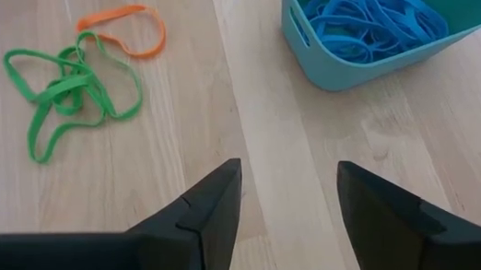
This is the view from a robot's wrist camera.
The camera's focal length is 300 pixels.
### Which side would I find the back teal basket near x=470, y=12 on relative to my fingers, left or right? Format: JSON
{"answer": "right"}

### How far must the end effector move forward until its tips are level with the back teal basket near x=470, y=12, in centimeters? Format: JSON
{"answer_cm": 15.6}

